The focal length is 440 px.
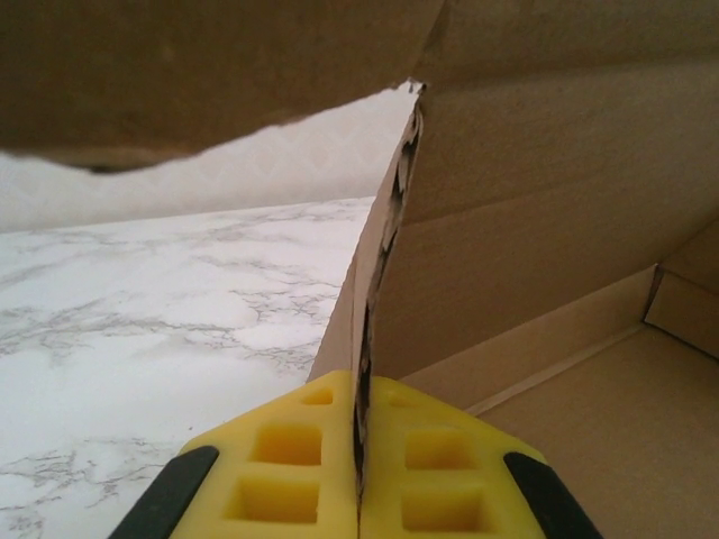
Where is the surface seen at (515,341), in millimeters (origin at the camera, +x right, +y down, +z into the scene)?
(83, 39, 231)

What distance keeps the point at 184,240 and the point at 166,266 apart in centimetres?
5.4

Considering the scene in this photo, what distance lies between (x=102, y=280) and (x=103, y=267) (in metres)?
0.024

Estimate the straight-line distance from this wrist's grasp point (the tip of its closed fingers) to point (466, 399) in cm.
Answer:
15.4

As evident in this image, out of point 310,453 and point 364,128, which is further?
point 364,128

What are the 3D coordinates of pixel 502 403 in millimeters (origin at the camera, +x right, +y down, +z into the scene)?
(81, 76, 246)

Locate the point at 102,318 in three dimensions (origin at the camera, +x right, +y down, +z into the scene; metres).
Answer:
(-0.198, 0.039, 0.338)

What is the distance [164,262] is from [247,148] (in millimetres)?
171

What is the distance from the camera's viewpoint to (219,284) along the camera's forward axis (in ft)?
1.237

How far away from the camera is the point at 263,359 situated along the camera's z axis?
0.294 m

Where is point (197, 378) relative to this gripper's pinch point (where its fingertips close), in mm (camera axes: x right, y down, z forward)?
(-104, 41, 184)

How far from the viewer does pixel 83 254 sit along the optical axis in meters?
0.433

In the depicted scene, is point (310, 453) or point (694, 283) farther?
point (694, 283)

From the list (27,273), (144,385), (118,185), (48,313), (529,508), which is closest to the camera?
(529,508)

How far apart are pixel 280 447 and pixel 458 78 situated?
65 mm

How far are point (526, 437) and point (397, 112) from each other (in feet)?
1.346

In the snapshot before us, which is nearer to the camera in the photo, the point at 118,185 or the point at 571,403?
the point at 571,403

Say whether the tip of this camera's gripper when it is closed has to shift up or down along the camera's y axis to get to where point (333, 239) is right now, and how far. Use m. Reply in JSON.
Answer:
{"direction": "up", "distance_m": 0.058}

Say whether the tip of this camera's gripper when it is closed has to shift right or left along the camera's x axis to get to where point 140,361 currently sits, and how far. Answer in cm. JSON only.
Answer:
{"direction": "left", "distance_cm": 14.7}

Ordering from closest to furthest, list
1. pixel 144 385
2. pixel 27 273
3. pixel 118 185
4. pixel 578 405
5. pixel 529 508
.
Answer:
pixel 529 508, pixel 578 405, pixel 144 385, pixel 27 273, pixel 118 185

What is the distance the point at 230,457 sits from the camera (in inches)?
2.46

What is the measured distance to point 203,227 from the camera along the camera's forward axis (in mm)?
481

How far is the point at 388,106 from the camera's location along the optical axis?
0.523 m

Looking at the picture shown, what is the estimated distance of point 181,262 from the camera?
0.415 m

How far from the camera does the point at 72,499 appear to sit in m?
0.210

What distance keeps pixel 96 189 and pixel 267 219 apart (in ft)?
0.643

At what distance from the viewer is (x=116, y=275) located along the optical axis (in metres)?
0.394
